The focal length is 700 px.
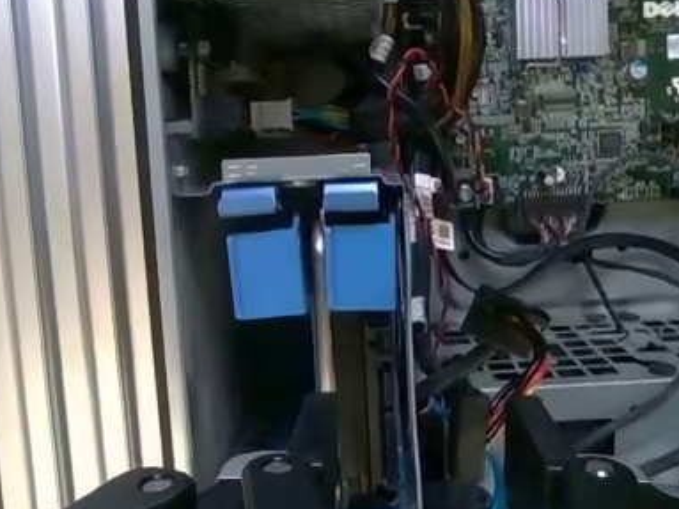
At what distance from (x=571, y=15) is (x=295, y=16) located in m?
0.15

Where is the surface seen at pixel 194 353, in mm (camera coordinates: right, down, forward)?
(-47, 32, 231)

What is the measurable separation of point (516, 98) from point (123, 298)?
0.755 feet

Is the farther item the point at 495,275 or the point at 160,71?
the point at 495,275

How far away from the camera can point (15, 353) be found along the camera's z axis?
0.39 metres

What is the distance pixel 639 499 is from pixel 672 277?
280 mm

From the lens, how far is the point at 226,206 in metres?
0.20

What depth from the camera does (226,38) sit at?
231mm

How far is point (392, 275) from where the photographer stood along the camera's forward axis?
211 millimetres

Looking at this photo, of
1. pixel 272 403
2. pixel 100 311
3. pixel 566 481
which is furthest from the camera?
pixel 100 311

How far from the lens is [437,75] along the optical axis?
265mm

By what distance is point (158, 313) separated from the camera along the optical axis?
0.21m

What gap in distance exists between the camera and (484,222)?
13.88 inches

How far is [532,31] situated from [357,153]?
6.43 inches

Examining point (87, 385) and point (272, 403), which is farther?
point (87, 385)

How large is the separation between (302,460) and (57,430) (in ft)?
1.06

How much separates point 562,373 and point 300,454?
195mm

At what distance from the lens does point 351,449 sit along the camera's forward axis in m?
0.22

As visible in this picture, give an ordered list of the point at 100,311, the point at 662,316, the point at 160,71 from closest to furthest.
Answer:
the point at 160,71 → the point at 662,316 → the point at 100,311

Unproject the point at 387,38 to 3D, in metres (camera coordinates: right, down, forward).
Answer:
(0.023, -0.103, 0.326)

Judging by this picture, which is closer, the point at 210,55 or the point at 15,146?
the point at 210,55

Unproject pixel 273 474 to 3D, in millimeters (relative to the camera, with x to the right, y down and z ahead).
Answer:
(-10, 34, 112)

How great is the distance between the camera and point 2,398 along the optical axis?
39.4cm
